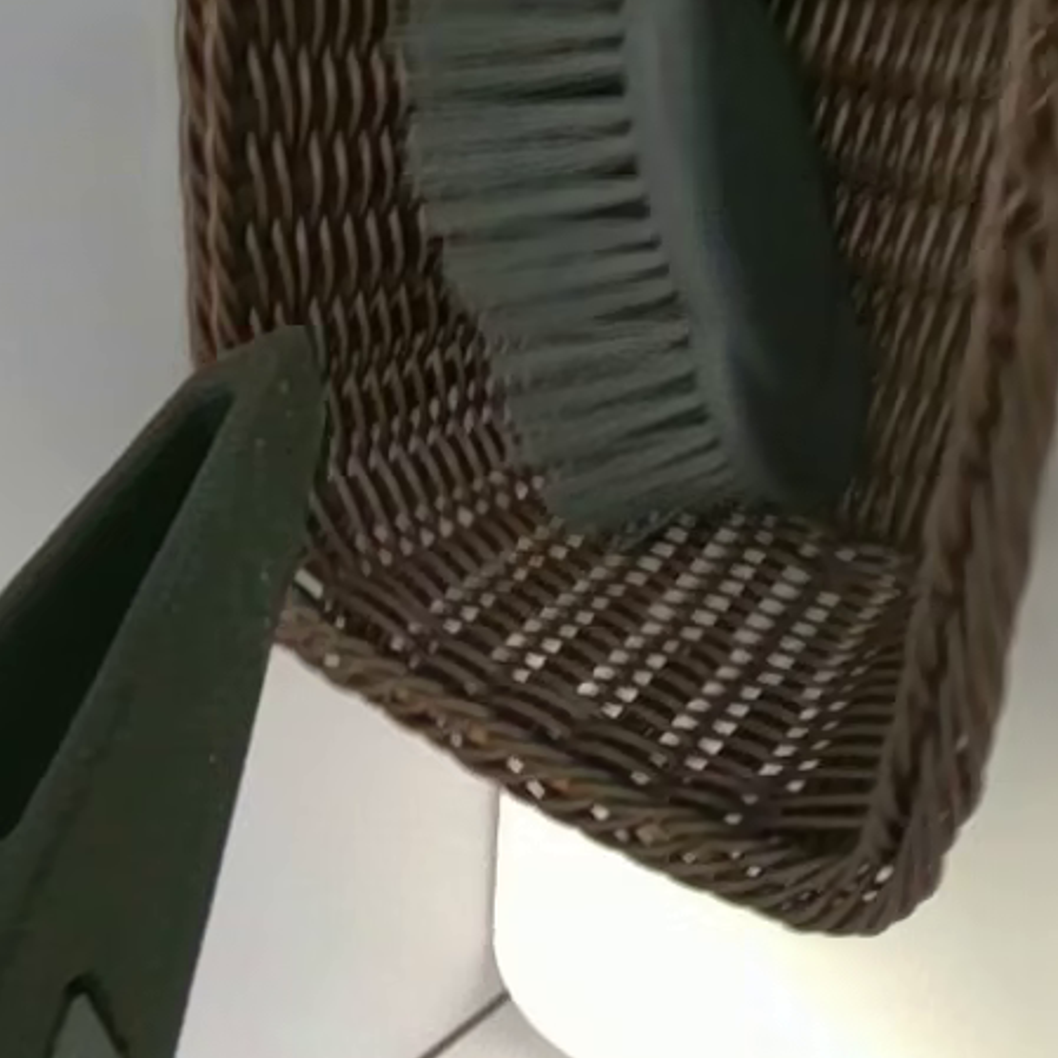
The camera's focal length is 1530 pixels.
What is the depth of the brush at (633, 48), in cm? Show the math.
Physical size ≈ 7.6 cm
Opposite edges: (402, 71), (780, 35)
Apparent size = sqrt((780 - 402)^2 + (71 - 35)^2) = 380 px
Depth = focal length * physical size / apparent size = 1530 * 7.6 / 380 = 30.6 cm
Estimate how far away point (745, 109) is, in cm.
28.0
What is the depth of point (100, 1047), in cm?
8.0
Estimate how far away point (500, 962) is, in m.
0.55
